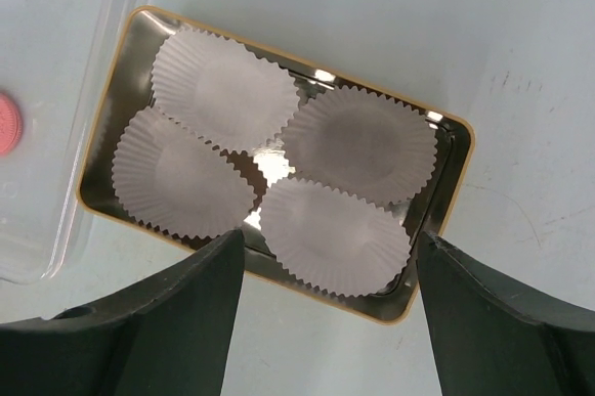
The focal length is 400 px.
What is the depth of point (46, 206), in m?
0.267
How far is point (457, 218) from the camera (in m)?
0.251
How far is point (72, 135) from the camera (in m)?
0.261
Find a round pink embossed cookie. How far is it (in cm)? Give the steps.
Pixel: (10, 117)
Edges: (11, 100), (11, 150)
Size in the image = 150 − 100 = 50 px
True size ≈ 3.3 cm
Distance = focal length × true size / size in the image = 400 × 3.3 / 50 = 26.4 cm
